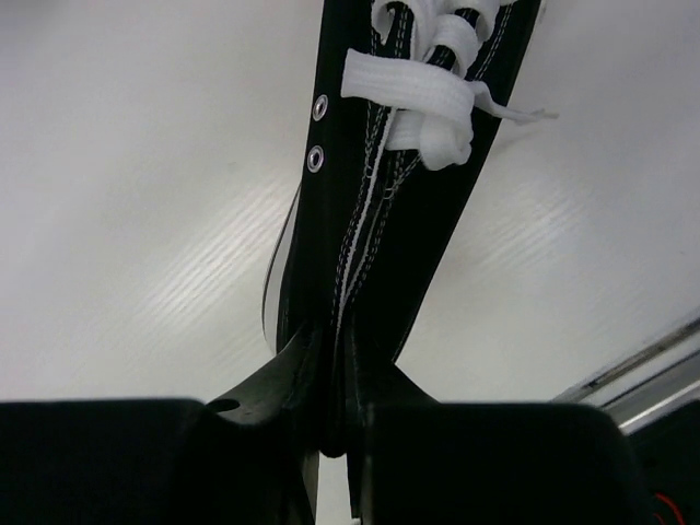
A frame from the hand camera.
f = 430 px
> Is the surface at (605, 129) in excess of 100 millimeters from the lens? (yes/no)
yes
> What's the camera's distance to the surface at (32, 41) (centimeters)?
about 24.9 centimeters
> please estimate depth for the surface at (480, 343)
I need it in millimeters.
about 268 millimeters
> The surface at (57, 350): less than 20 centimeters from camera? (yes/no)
no
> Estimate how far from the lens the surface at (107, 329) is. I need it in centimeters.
about 29.1 centimeters
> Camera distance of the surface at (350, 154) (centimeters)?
about 13.7 centimeters
